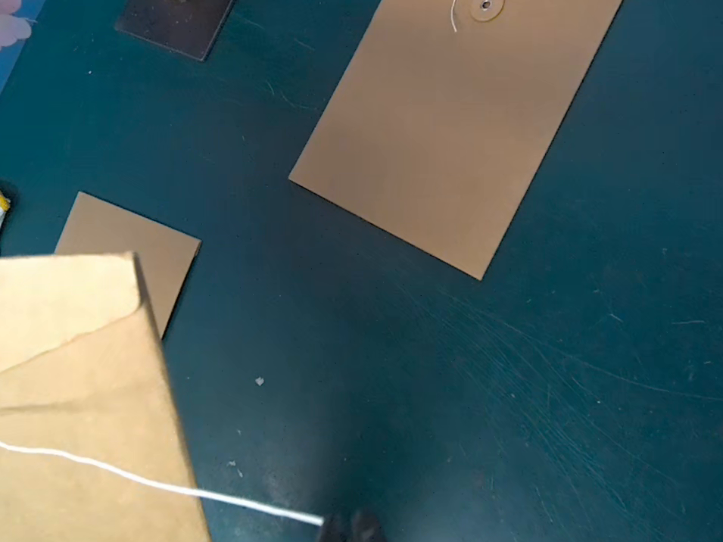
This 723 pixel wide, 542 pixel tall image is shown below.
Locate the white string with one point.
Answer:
(124, 474)

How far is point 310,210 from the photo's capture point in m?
0.40

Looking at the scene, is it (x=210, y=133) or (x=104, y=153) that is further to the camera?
(x=104, y=153)

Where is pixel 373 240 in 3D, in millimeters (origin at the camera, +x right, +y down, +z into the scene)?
(8, -22, 377)

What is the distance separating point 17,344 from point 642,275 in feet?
1.02

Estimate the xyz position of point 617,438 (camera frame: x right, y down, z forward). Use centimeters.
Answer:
(14.3, 8.7, 29.6)

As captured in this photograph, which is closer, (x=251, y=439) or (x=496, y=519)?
(x=496, y=519)

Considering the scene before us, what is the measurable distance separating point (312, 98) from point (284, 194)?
0.08 metres

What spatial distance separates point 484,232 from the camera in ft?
1.14

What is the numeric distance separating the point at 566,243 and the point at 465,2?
0.626 ft

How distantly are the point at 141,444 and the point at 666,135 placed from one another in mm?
326

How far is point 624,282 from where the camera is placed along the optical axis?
310 millimetres

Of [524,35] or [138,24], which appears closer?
[524,35]

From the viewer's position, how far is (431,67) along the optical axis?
15.22 inches

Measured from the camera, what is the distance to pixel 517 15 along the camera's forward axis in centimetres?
36.9

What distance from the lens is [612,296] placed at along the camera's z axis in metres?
0.31

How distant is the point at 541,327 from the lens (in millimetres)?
322

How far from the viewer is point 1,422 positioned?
0.16m
